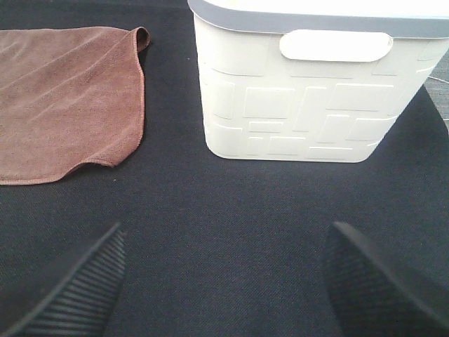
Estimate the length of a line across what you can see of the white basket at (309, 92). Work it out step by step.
Actual span: about 21.3 cm
Opposite edges: (199, 81), (424, 81)
Span in pixels = 424 - 199 = 225 px
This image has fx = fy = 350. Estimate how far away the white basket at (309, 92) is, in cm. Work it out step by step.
Depth = focal length * actual span / span in pixels = 350 * 21.3 / 225 = 33.1 cm
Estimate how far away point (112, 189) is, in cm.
40.8
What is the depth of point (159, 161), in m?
0.44
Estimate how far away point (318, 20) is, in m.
0.26
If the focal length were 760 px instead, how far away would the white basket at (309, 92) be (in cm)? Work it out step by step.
Depth = focal length * actual span / span in pixels = 760 * 21.3 / 225 = 71.9 cm
